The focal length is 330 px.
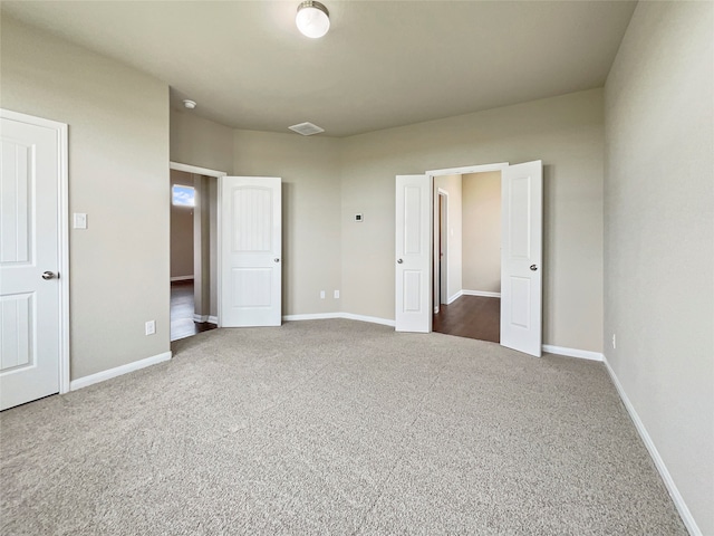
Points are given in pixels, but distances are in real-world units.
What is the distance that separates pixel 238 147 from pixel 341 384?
368 cm

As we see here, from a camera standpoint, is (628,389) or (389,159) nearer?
(628,389)

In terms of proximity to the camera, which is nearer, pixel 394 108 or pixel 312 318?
pixel 394 108

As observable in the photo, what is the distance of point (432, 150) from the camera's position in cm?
430

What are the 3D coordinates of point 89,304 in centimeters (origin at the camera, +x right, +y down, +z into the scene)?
(-224, 30, 273)

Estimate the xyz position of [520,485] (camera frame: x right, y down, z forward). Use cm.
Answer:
(79, 105, 158)

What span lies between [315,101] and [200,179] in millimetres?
2273

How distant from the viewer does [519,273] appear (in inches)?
141

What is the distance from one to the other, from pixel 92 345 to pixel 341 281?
3.17 metres

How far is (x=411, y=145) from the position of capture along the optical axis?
4465 mm

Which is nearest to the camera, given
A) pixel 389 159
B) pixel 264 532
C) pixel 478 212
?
pixel 264 532

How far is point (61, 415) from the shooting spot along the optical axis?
222cm

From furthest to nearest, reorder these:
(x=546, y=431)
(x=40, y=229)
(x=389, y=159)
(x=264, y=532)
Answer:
(x=389, y=159)
(x=40, y=229)
(x=546, y=431)
(x=264, y=532)

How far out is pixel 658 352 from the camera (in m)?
1.75

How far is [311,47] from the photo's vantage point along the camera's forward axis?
2645 millimetres

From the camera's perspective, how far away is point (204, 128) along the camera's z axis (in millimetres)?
4203

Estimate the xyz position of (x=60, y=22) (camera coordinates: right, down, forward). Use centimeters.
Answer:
(-212, -175, 234)

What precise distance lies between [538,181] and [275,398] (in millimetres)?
3244

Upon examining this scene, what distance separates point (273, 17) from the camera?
2285 mm

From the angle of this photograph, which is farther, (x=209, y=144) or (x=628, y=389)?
(x=209, y=144)

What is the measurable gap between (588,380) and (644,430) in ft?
2.98

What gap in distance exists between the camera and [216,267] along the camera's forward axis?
4.82 metres

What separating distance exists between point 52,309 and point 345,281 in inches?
134
